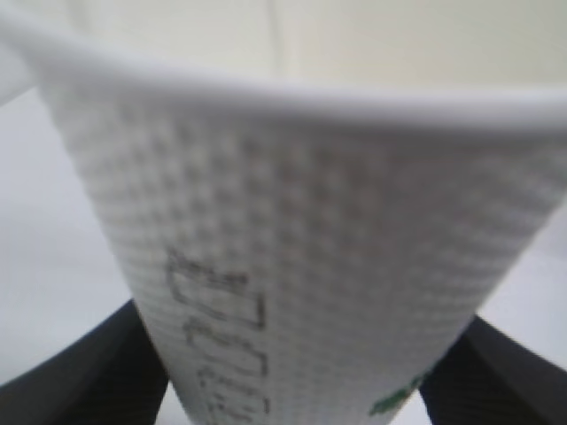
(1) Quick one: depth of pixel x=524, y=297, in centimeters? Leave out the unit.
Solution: 28.9
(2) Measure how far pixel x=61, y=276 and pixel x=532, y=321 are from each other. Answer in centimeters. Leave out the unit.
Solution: 30.5
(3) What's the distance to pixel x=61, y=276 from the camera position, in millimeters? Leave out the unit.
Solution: 295
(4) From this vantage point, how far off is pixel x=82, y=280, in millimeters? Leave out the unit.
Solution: 293
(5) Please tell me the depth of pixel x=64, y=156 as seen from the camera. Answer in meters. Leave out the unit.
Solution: 0.409
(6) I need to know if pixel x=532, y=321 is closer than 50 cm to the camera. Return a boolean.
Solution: true
